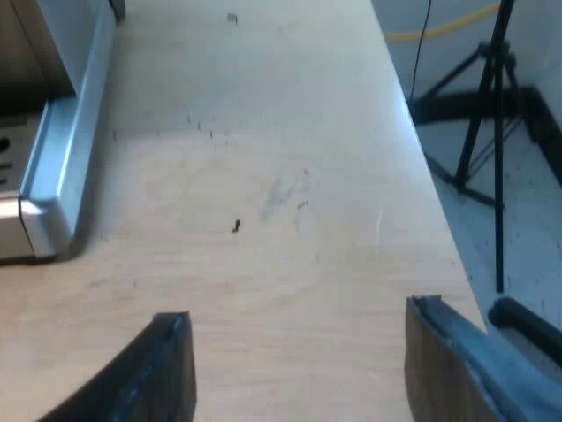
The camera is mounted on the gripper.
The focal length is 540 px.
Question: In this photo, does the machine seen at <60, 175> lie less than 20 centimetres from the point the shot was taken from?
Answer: No.

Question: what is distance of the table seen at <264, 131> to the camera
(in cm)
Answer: Depth: 49.6 centimetres.

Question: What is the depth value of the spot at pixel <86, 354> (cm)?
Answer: Roughly 36.4 centimetres.

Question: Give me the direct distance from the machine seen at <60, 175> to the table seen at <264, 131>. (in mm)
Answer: ~181 millimetres

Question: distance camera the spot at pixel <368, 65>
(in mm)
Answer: Estimated at 550 millimetres.

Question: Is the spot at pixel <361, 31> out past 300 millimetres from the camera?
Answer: Yes.

